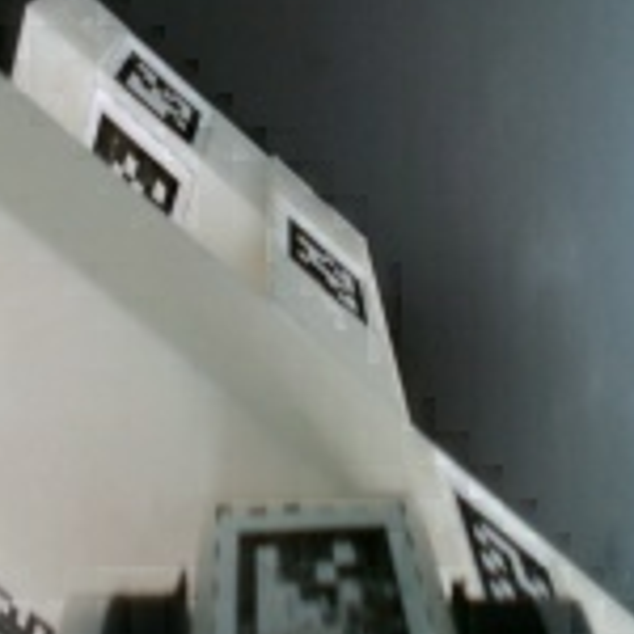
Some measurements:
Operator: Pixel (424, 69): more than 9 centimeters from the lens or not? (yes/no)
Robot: yes
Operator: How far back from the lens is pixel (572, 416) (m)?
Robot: 0.20 meters
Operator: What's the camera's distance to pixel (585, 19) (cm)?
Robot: 18 centimeters
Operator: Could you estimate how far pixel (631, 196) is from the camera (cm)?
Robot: 19 centimeters
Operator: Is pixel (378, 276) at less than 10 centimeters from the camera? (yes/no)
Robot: no
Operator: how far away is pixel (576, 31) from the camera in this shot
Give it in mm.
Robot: 184 millimeters
